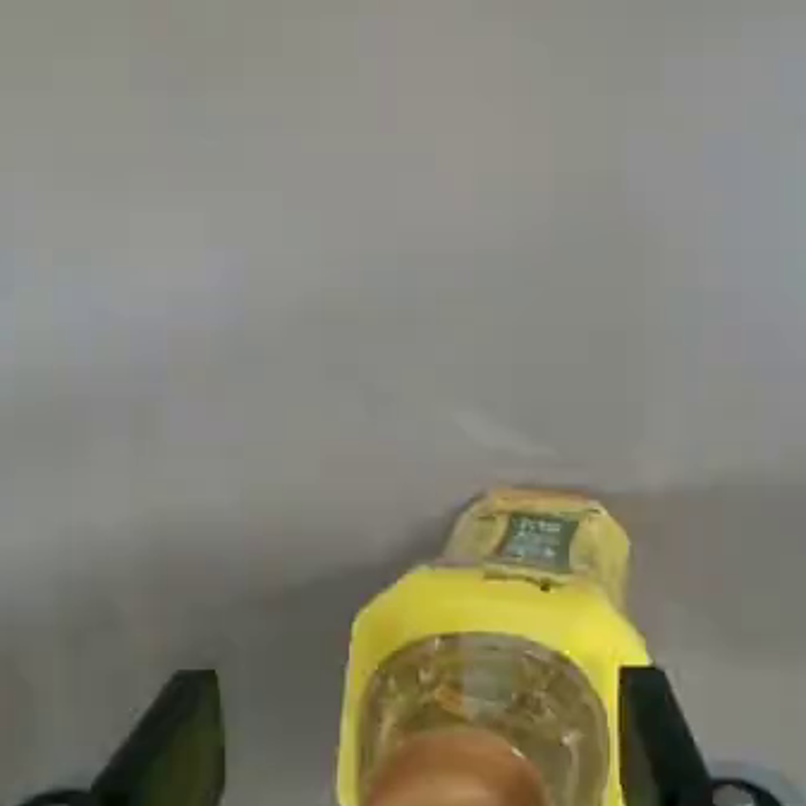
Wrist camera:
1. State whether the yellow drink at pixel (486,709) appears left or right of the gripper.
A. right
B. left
A. right
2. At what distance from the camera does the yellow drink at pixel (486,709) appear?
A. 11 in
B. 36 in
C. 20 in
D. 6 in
D. 6 in
